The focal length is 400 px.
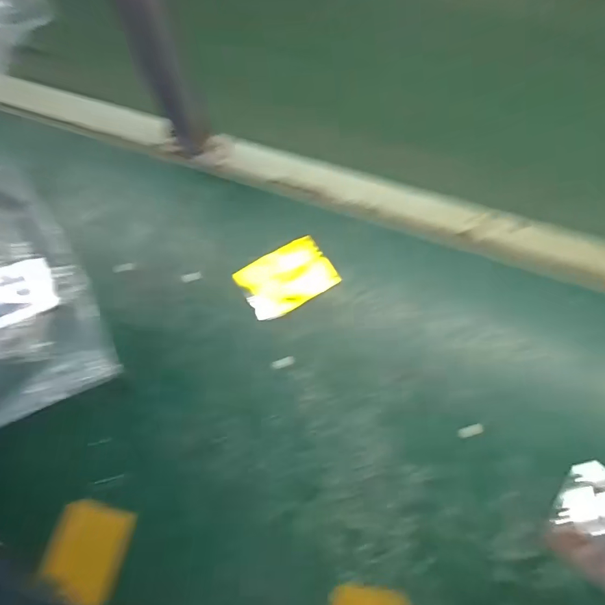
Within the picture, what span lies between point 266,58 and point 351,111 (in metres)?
0.17

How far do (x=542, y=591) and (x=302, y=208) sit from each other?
0.38m

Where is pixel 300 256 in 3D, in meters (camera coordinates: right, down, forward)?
(-0.002, -0.046, 0.400)

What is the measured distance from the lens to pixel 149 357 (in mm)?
361

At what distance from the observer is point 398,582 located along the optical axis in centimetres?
30.4

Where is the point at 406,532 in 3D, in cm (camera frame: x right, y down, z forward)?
(8.2, 18.2, 31.7)

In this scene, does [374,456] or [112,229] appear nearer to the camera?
[374,456]

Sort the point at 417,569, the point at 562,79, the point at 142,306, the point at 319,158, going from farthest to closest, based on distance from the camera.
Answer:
the point at 319,158 > the point at 562,79 > the point at 142,306 > the point at 417,569

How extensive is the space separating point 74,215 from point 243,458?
0.983 ft

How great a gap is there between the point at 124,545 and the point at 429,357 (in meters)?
0.30

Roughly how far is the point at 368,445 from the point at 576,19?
0.62 metres

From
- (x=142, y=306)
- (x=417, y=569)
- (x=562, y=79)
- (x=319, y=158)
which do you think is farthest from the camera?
(x=319, y=158)

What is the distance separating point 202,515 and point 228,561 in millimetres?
41

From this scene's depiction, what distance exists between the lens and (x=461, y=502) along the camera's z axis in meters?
0.32

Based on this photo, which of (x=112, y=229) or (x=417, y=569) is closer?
(x=417, y=569)

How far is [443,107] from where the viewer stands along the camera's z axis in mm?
670

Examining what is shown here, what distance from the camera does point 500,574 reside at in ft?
1.00

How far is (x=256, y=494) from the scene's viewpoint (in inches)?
12.78

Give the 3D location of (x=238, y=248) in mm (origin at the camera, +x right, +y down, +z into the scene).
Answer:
(-65, -55, 406)

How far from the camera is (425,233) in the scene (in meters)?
0.40

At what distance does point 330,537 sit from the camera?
31.6 centimetres

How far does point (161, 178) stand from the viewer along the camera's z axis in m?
0.43

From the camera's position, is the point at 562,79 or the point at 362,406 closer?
the point at 362,406
